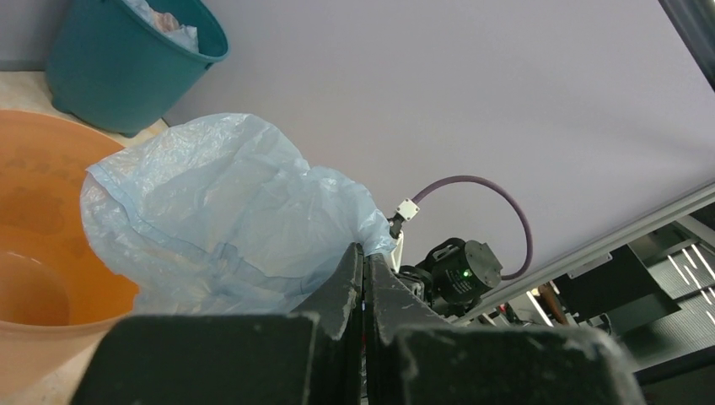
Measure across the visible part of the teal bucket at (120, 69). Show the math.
Real size ≈ 28.0 cm
Edge pixels: (46, 68), (209, 68)
Apparent size = 209 − 46 = 163 px
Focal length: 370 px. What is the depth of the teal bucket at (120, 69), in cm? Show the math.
Distance from the camera = focal length × real size / apparent size = 370 × 28.0 / 163 = 63.6 cm
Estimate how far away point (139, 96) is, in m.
0.67
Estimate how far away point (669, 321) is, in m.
3.93
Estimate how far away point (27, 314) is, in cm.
47.2
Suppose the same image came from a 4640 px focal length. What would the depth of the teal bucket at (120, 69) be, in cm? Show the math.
Distance from the camera = focal length × real size / apparent size = 4640 × 28.0 / 163 = 797.1 cm
